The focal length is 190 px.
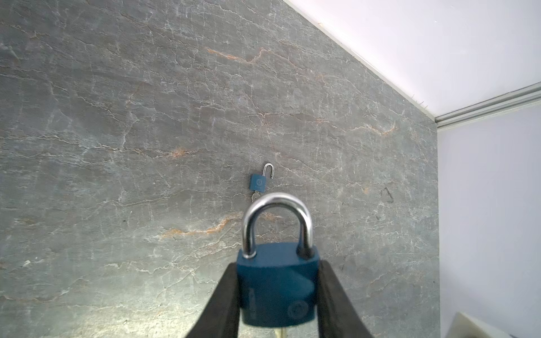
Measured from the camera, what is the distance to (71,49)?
0.232 metres

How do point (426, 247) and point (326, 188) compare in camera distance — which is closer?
point (326, 188)

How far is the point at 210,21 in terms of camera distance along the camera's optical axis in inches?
12.60

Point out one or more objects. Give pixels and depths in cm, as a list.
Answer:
- shackle [276,216]: 32.0 cm
- blue padlock [276,289]: 8.0 cm

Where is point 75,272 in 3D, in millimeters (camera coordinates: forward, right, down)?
(205, -215, 107)

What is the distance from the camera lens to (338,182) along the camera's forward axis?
393 mm

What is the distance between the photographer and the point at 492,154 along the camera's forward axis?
1.687 feet

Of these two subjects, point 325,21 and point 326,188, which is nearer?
point 326,188

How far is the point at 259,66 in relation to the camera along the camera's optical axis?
1.149ft

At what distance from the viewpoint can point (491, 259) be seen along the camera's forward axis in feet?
1.488

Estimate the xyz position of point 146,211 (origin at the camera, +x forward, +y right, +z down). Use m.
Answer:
(0.241, -0.162, 0.054)

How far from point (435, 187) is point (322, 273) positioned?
0.668 m

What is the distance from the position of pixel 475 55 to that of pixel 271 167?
56.5 cm

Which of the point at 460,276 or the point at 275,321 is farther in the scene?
the point at 460,276

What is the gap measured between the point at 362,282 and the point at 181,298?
1.090 ft

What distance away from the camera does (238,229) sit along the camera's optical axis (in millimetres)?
288

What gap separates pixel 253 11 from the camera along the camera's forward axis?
363mm

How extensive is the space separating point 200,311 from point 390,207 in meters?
0.436
